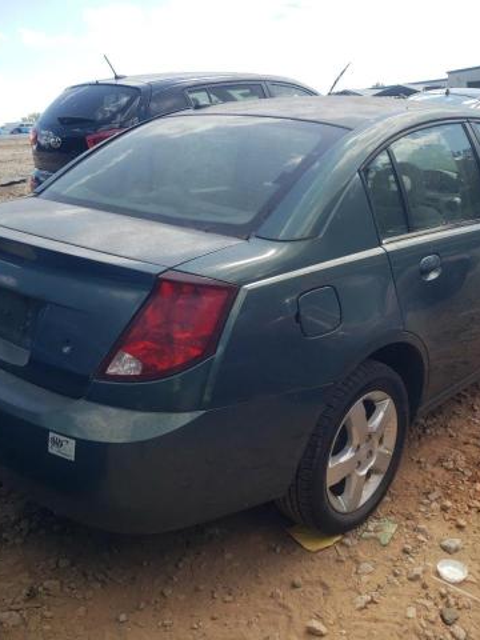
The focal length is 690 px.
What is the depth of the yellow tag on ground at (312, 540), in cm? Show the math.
Edges: (288, 530), (339, 541)
True span ≈ 20.0 cm
Span in pixels = √((339 − 288)² + (541 − 530)²) = 52 px
Distance from the camera = focal length × true span ÷ span in pixels = 690 × 20.0 ÷ 52 = 265.4 cm
